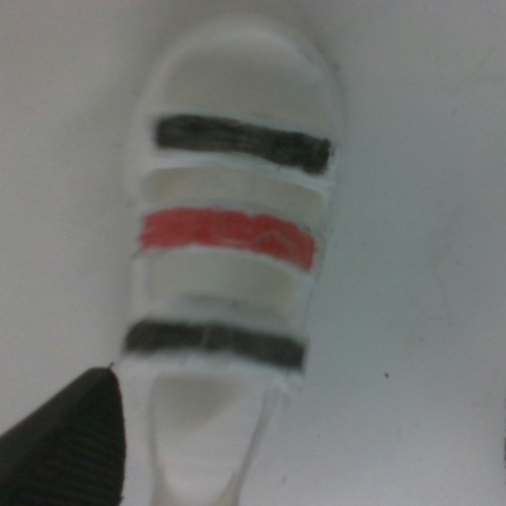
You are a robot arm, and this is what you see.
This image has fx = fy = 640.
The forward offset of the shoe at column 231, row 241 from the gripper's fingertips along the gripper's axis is 0.041 m.
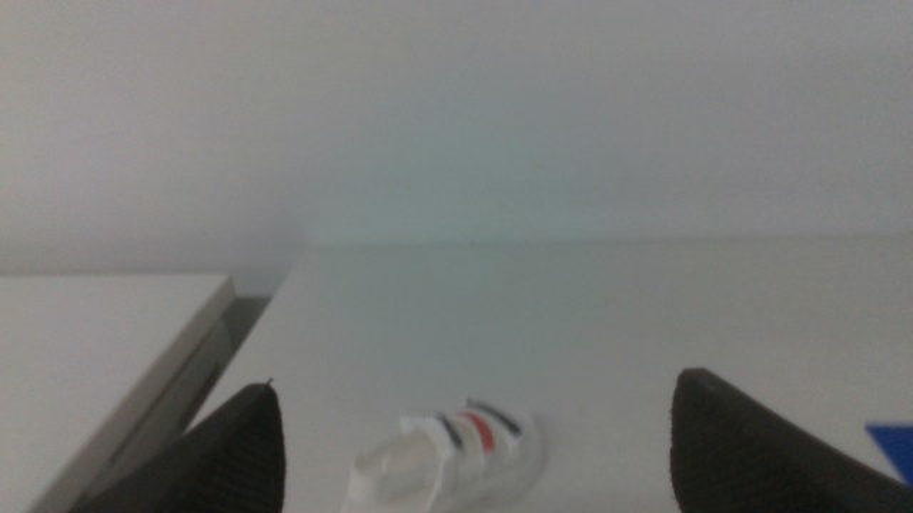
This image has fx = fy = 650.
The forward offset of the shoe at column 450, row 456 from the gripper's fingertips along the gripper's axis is 0.175 m.
